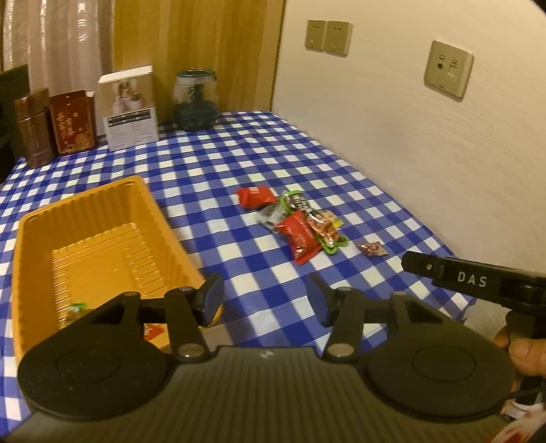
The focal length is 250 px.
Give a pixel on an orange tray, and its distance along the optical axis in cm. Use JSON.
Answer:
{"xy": [85, 245], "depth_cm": 31.0}

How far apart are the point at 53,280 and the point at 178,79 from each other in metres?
0.540

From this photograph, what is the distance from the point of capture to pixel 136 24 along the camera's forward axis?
466 mm

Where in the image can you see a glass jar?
(196,99)

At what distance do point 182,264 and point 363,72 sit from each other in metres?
0.520

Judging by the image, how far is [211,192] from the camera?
44.2 centimetres

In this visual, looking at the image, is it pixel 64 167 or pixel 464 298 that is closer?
pixel 464 298

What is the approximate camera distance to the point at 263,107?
32.63 inches

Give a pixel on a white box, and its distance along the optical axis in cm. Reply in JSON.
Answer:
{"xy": [130, 109], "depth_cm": 50.3}

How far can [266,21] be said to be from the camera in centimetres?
62.3

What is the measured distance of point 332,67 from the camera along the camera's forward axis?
0.541 metres

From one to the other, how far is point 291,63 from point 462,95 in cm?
53.3

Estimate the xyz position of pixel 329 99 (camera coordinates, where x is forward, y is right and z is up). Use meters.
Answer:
(0.586, 0.163, 0.296)

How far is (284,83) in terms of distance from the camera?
73.6 centimetres

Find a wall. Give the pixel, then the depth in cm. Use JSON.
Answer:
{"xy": [427, 136], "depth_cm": 38.1}

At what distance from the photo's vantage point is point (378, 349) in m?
0.057

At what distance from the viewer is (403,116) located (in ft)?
1.360

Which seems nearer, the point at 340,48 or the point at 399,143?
the point at 399,143

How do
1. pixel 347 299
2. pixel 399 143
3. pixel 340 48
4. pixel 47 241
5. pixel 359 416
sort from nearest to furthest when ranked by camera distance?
pixel 359 416 → pixel 347 299 → pixel 47 241 → pixel 399 143 → pixel 340 48

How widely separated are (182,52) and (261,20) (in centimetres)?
26.2

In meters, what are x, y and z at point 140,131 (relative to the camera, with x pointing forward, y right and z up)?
(0.548, -0.309, 0.208)
